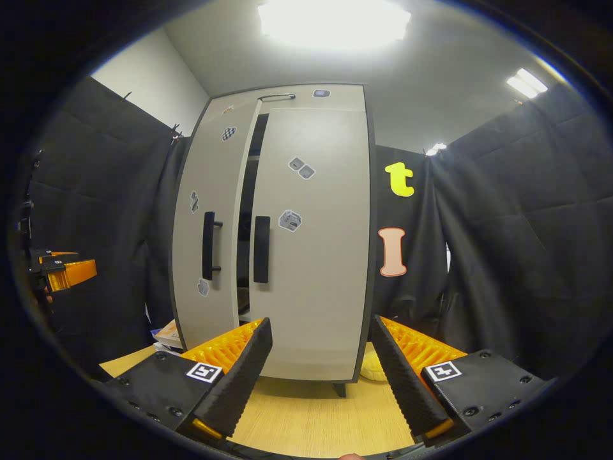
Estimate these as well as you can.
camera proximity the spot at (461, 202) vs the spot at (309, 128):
the spot at (309, 128)
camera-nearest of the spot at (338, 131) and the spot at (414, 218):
the spot at (338, 131)
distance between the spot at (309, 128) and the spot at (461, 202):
98.4 cm
